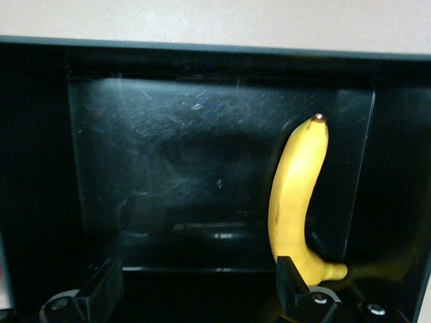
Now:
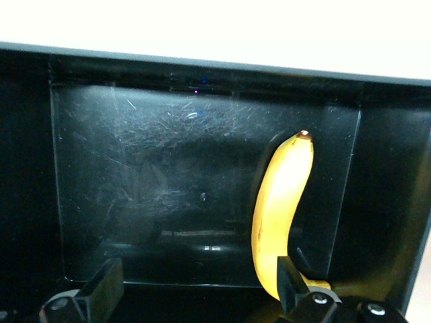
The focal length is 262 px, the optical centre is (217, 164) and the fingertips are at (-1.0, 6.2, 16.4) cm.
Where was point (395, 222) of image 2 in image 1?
[413, 201]
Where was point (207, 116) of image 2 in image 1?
[221, 104]
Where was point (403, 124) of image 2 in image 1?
[420, 103]
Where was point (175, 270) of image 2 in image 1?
[192, 256]
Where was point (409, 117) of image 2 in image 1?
[426, 96]
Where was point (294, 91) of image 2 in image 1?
[307, 75]
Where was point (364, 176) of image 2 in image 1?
[380, 158]
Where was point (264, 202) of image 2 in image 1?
[279, 187]
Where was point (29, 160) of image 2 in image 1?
[51, 154]
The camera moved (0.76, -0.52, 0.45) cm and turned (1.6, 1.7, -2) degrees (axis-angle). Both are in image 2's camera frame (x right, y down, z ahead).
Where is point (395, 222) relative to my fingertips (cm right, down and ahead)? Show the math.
In image 1: (413, 201)
Lens distortion: small
Corrected for the turn = (413, 201) rotated by (-1.6, -1.7, 2) degrees = (401, 214)
Disparity in y = 214 - 222 = -8 px, too small to triangulate
Estimated depth ≈ 21.4 cm
Right of the camera ≈ 14.7 cm
Down from the camera ≈ 4.8 cm
Offset = (right, down, depth) - fingertips = (14.7, 4.8, 21.4) - (-1.0, 6.2, 16.4) = (15.7, -1.4, 5.0) cm
Between the fingers? no
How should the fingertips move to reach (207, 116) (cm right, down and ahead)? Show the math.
In image 1: (221, 104)
Lens distortion: small
Corrected for the turn = (221, 104) rotated by (-1.6, -1.7, 2) degrees = (215, 112)
Disparity in x = 215 - 207 = 8 px, too small to triangulate
Estimated depth ≈ 25.5 cm
Right of the camera = (x - centre x) · depth / focal length = (207 - 217) · 25.5 / 262 = -1.0 cm
Down from the camera = (y - centre y) · depth / focal length = (116 - 164) · 25.5 / 262 = -4.7 cm
Offset = (right, down, depth) - fingertips = (-1.0, -4.7, 25.5) - (-1.0, 6.2, 16.4) = (0.0, -10.9, 9.1) cm
Between the fingers? no
